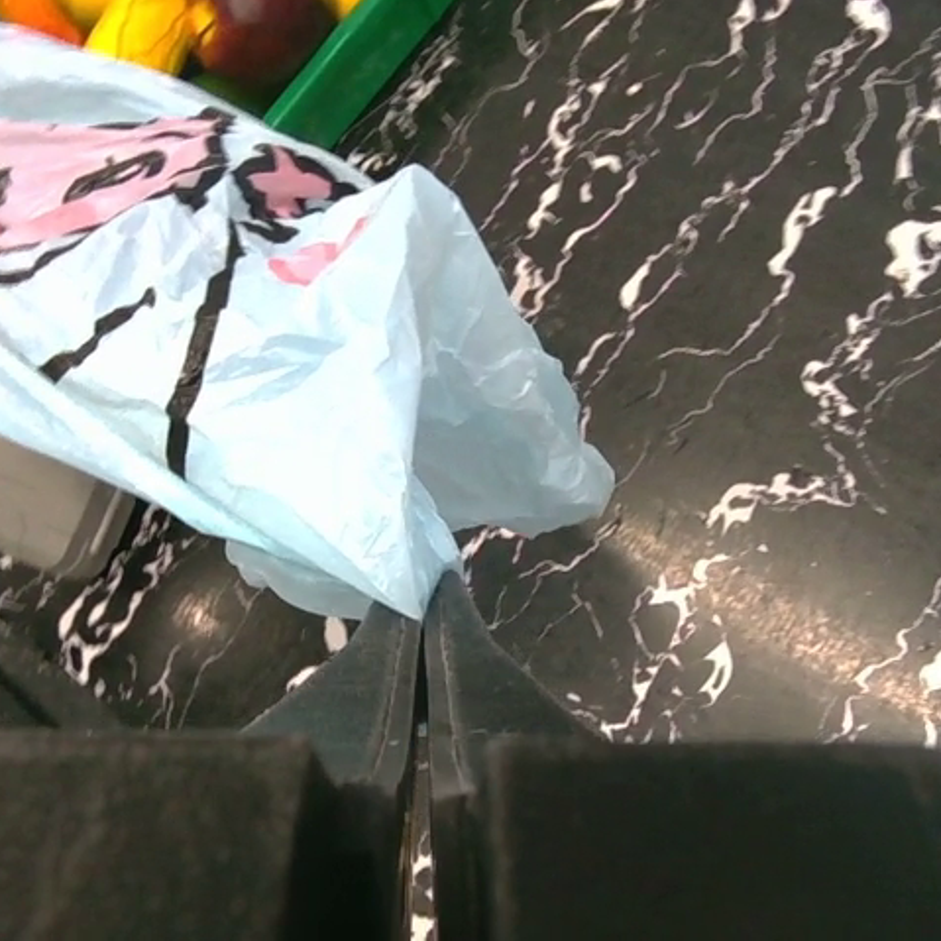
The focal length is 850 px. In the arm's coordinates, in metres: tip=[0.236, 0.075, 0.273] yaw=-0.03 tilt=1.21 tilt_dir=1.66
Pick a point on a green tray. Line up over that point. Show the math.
Green tray: at (350, 77)
Spot straight below the gripper: (424, 587)
Gap right in the image ≈ -0.114 m
Gap up in the image ≈ 0.345 m
Image right, in the arm's axes = (cos(yaw), sin(yaw)) = (cos(-0.03), sin(-0.03)) = (1.000, -0.030)
Image up, in the arm's axes = (-sin(yaw), cos(yaw)) = (0.030, 1.000)
Move = gap right × image right + gap up × image up = -0.114 × (1.000, -0.030) + 0.345 × (0.030, 1.000) = (-0.104, 0.348) m
New position = tip + move = (0.236, 0.075) + (-0.104, 0.348) = (0.132, 0.423) m
Length of the move = √((-0.104)² + 0.348²) = 0.363 m
Lined up before moving (within 0.02 m)? 0.363 ≥ 0.02, so no
